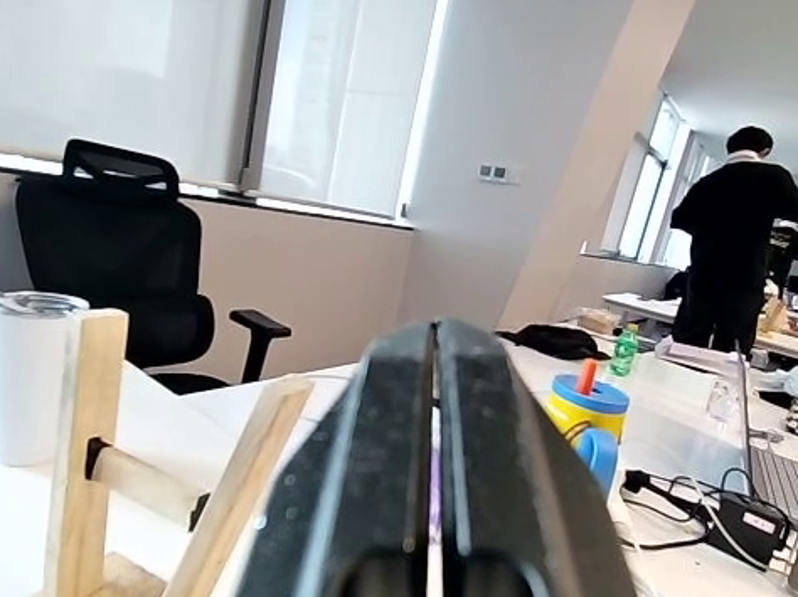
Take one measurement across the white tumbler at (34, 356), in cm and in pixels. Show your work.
True span ~ 18.1 cm
Edge pixels: (31, 293), (39, 462)
Apparent span = sqrt((39 - 31)**2 + (462 - 293)**2) = 169 px
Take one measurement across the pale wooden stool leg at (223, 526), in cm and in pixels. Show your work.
True span ~ 2.1 cm
Edge pixels: (202, 515), (239, 534)
Apparent span = sqrt((239 - 202)**2 + (534 - 515)**2) = 42 px
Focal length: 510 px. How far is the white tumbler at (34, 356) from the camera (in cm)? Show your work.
Distance from the camera = focal length * true span / apparent span = 510 * 18.1 / 169 = 54.6 cm
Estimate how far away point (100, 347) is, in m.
0.26
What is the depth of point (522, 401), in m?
0.07
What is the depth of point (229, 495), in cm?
24.0
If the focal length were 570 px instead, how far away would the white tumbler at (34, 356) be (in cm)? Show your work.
Distance from the camera = focal length * true span / apparent span = 570 * 18.1 / 169 = 61.0 cm
